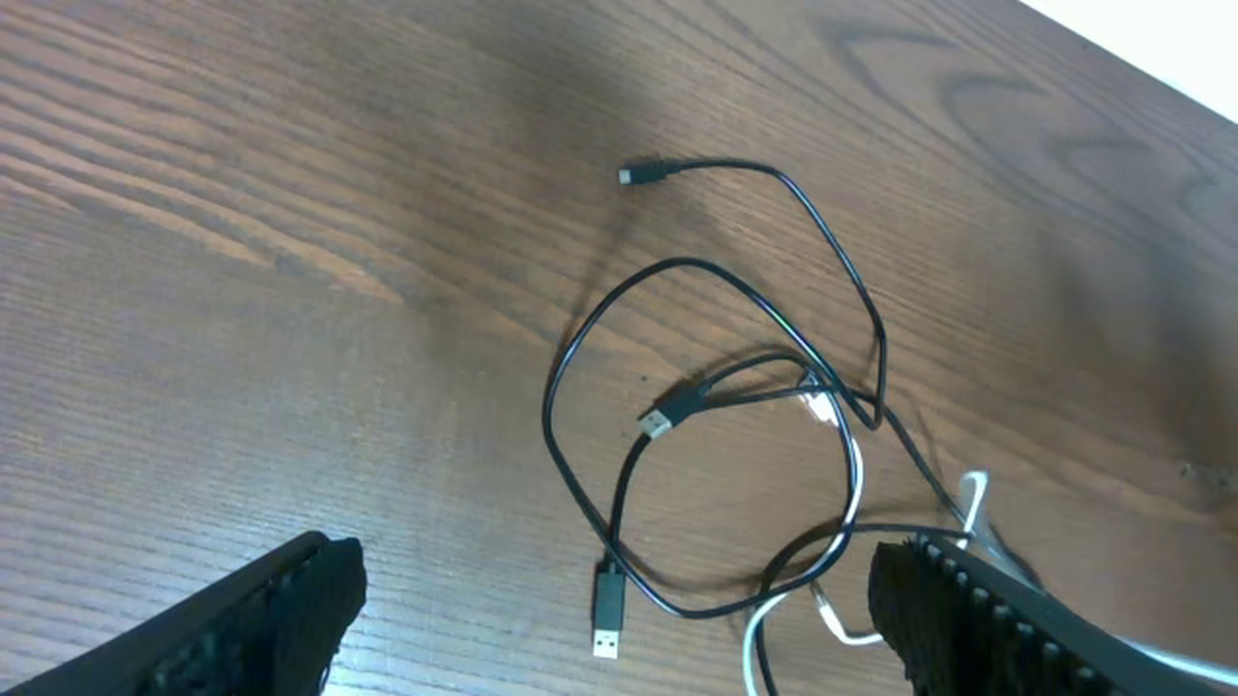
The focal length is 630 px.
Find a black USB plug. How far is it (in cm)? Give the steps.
Location: (612, 580)
Edge pixels: (605, 656), (611, 563)
Span in pixels = sqrt((611 - 605)**2 + (656 - 563)**2) = 93 px
Real span ~ 4.5 cm
Distance = focal length * real span / span in pixels = 630 * 4.5 / 93 = 30.5 cm
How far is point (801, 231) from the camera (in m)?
0.38
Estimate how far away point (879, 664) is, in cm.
36.0
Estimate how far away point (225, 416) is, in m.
0.27
